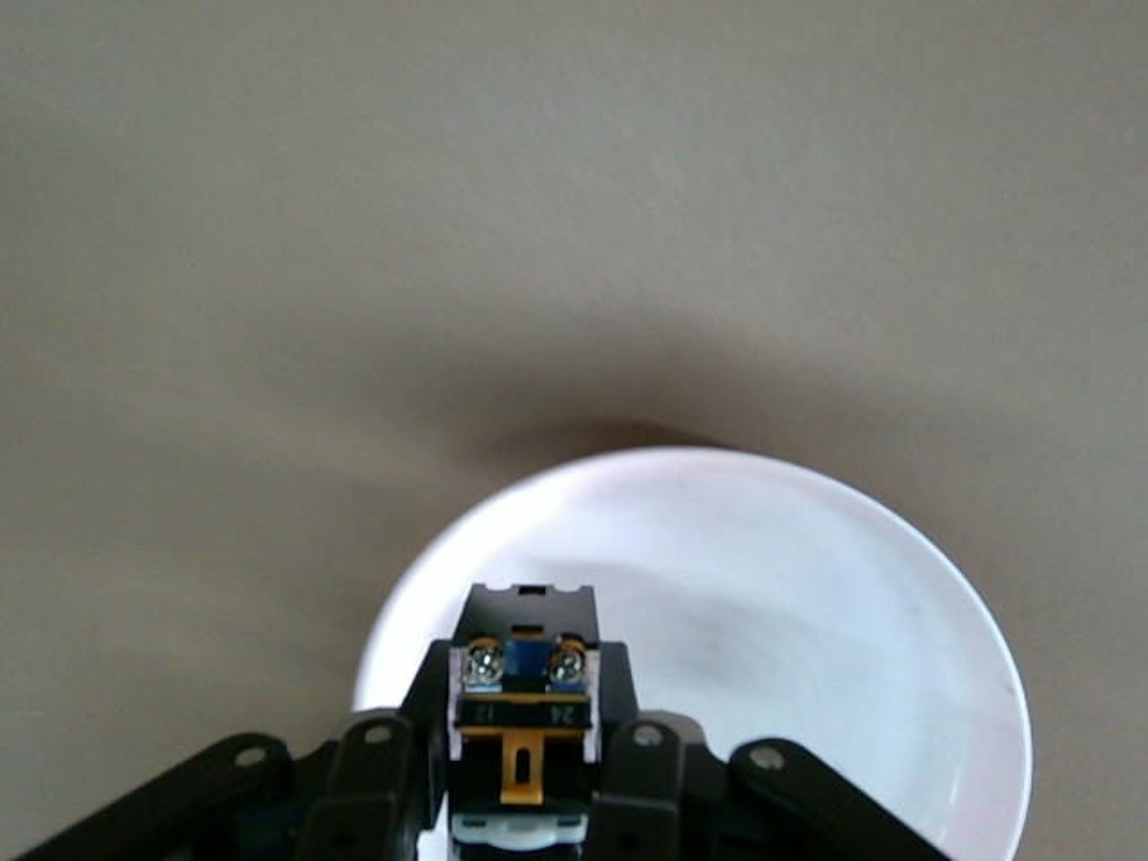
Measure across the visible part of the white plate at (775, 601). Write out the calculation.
Real span ~ 17.2 cm
Edges: (427, 549), (1024, 699)
Apparent span = sqrt((1024 - 427)**2 + (699 - 549)**2) = 616 px
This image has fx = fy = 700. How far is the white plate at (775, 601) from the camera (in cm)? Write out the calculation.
Distance = focal length * real span / apparent span = 700 * 17.2 / 616 = 19.5 cm
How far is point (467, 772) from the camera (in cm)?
12.4
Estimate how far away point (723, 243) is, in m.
0.19
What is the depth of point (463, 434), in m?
0.20
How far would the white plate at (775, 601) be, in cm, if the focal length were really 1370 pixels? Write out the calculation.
Distance = focal length * real span / apparent span = 1370 * 17.2 / 616 = 38.3 cm
